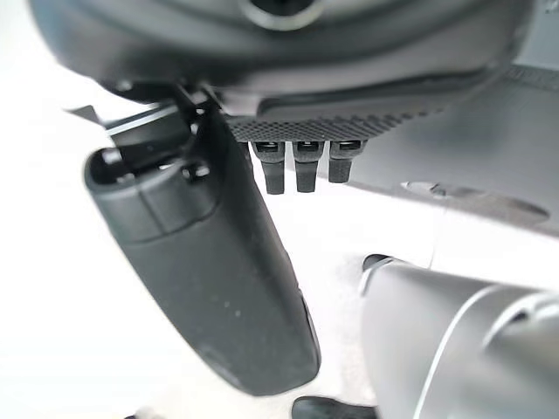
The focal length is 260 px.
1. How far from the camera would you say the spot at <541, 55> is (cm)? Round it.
The depth is 14 cm.
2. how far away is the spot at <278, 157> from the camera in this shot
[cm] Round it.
Close to 13 cm.
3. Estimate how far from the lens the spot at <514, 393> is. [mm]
Somewhere near 95 mm.
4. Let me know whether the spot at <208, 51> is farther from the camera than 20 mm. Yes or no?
yes
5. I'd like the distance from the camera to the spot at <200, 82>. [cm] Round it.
About 5 cm from the camera.
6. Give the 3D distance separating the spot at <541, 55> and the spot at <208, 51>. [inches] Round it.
I'd say 8 in.
